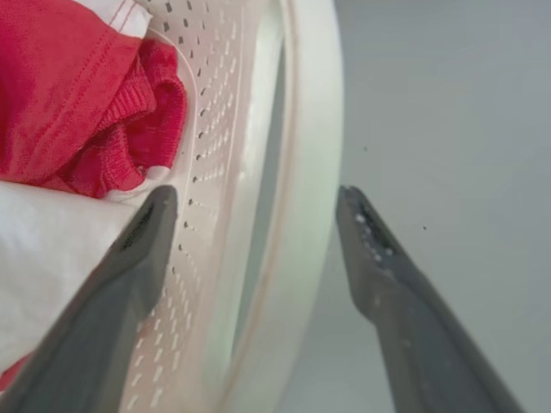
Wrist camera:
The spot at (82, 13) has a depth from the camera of 18 cm.
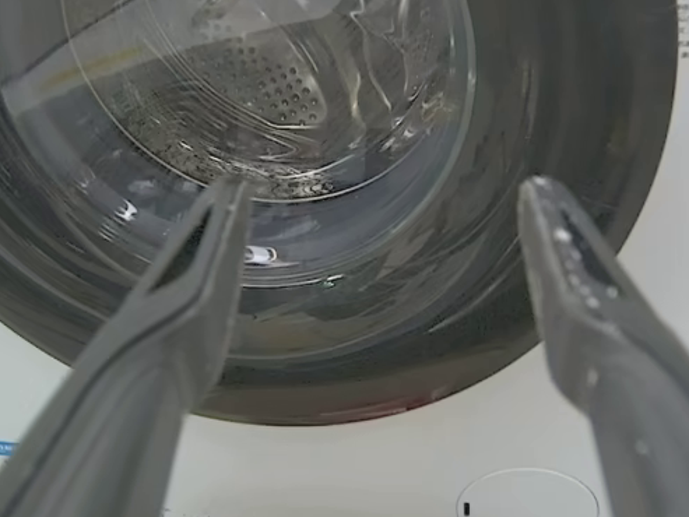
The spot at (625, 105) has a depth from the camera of 32 cm.
